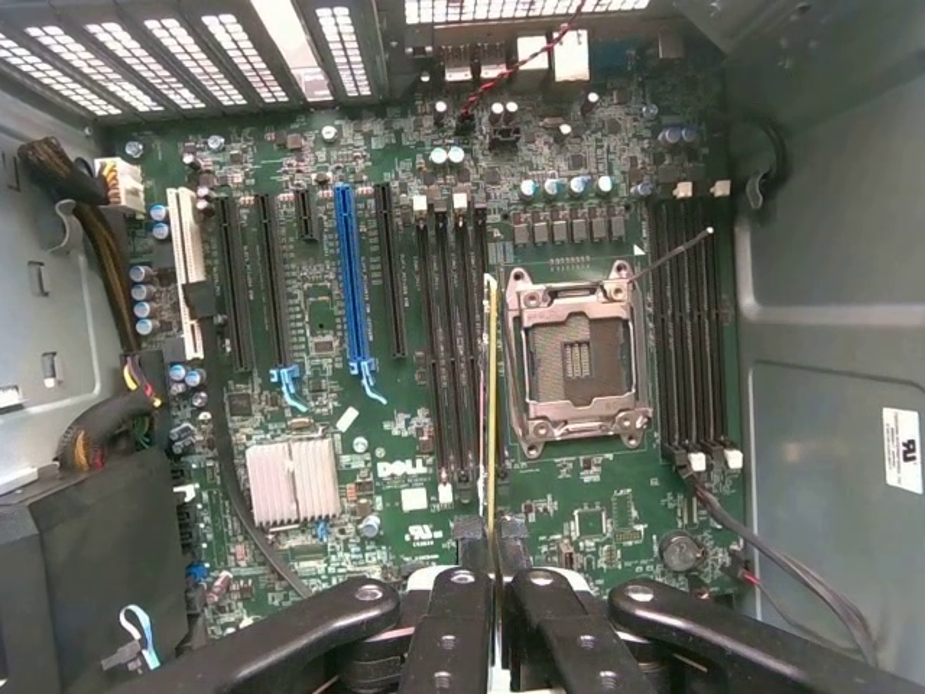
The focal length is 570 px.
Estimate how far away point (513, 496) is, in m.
0.32
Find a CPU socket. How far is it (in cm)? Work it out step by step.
Position in the image: (575, 336)
Opposite edges: (568, 282), (582, 437)
Span in pixels = √((582 − 568)² + (437 − 282)²) = 156 px
Real span ≈ 8.5 cm
Distance = focal length × real span ÷ span in pixels = 570 × 8.5 ÷ 156 = 31.1 cm
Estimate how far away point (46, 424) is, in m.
0.23
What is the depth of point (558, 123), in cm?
30.3
